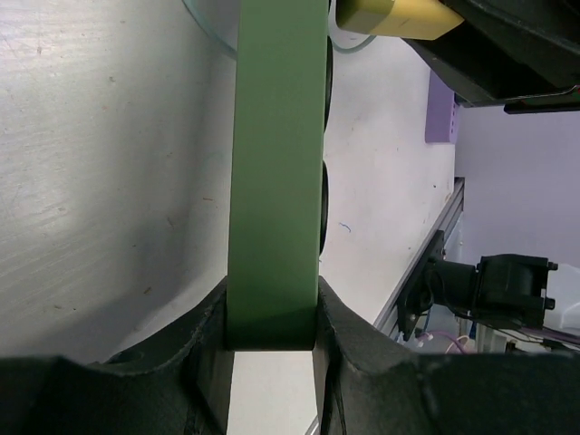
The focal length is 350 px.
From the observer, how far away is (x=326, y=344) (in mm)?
92

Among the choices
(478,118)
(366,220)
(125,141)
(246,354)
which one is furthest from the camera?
(478,118)

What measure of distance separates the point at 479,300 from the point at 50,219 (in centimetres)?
45.7

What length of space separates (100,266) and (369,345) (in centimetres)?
9.9

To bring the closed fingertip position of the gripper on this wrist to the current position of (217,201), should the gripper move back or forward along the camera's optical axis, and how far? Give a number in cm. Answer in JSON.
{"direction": "forward", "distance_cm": 2.1}

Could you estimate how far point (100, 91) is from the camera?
0.118m

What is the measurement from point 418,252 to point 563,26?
1.287 feet

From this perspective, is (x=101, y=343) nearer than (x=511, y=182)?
Yes

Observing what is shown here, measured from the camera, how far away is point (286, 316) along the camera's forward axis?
110mm

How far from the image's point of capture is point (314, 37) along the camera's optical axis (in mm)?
112

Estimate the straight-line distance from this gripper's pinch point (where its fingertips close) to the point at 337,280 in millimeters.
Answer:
148

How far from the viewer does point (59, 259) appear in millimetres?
114

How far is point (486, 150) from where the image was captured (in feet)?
2.153

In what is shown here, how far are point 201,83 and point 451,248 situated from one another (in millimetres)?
635

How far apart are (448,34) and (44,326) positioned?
195 mm

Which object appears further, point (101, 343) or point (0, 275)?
point (101, 343)

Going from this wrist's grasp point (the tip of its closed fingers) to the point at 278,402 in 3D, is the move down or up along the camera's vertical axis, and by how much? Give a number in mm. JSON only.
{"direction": "down", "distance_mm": 97}

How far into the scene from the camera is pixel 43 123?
0.348ft

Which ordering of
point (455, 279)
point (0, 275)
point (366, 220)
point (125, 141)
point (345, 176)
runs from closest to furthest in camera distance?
point (0, 275) < point (125, 141) < point (345, 176) < point (366, 220) < point (455, 279)

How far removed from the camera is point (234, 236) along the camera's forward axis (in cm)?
10.8

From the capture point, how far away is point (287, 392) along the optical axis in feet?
0.796

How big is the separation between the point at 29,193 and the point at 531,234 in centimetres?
78.6

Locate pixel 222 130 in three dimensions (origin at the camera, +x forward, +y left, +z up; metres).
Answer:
(0.167, 0.035, 0.043)

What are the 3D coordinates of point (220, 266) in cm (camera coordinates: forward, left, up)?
(17.5, 3.7, -2.3)

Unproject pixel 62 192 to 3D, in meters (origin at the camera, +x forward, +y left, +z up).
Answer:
(0.112, 0.075, 0.009)

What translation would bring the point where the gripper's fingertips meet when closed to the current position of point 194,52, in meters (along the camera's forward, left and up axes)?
(0.000, 0.035, 0.096)
